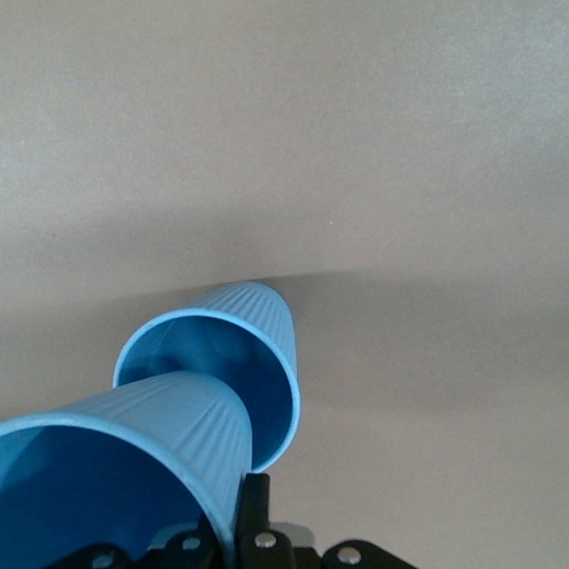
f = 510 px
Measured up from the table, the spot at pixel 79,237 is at 0.000 metres.
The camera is 0.296 metres above the table.
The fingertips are 0.163 metres off the table.
